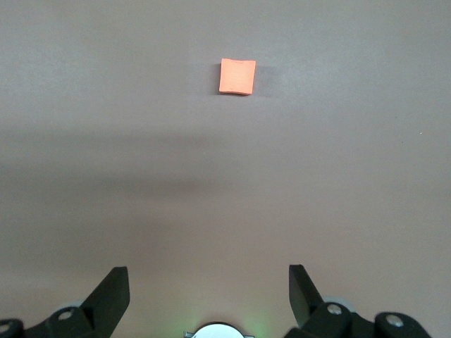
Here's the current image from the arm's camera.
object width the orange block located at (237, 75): 64 millimetres.
